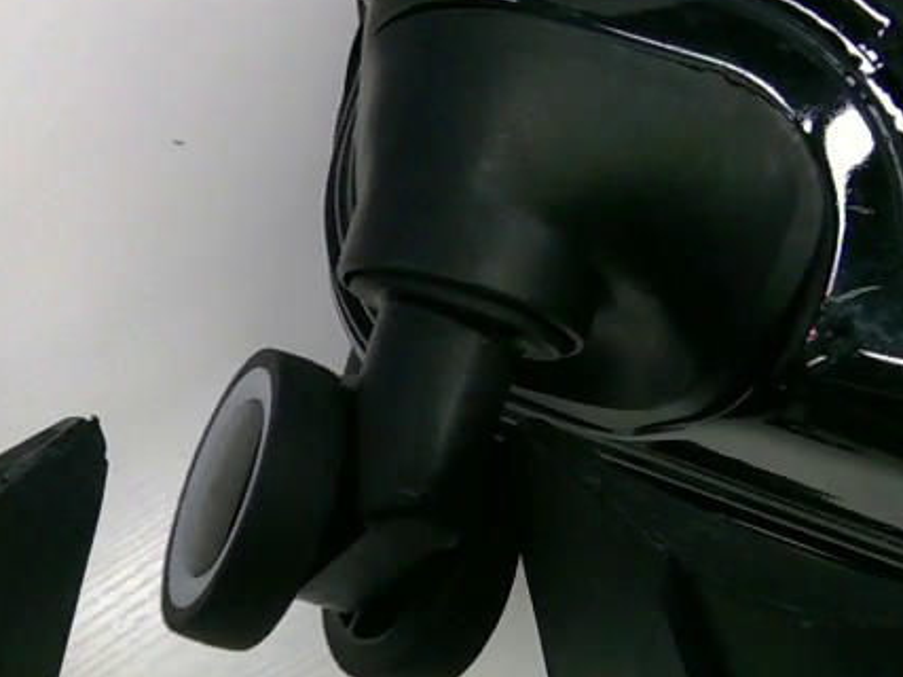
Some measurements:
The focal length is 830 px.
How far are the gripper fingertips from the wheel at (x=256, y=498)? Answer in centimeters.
2.4 cm.
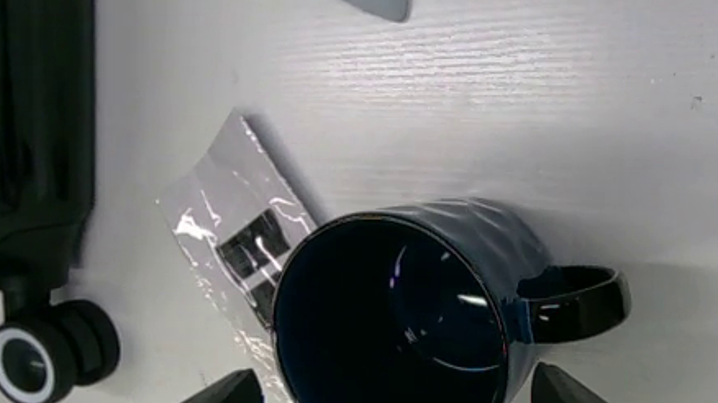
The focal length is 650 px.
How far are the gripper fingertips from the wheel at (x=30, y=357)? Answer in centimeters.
30.4 cm.
